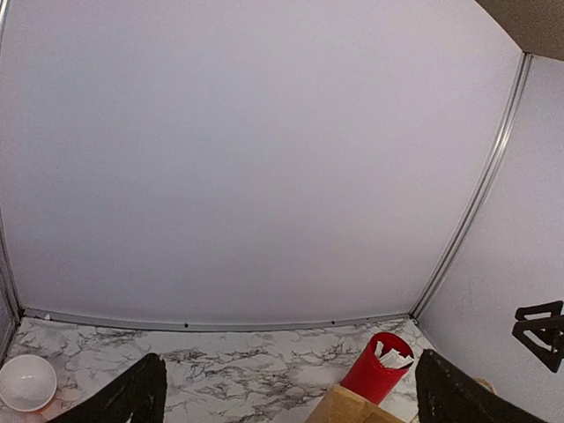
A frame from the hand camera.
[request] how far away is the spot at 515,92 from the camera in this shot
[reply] 654 millimetres
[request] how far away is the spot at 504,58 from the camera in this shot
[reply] 608 millimetres
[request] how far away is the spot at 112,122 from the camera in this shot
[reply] 427 millimetres
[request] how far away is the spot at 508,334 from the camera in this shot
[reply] 632 millimetres
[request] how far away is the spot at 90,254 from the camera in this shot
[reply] 510 millimetres
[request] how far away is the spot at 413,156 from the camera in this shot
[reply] 655 millimetres
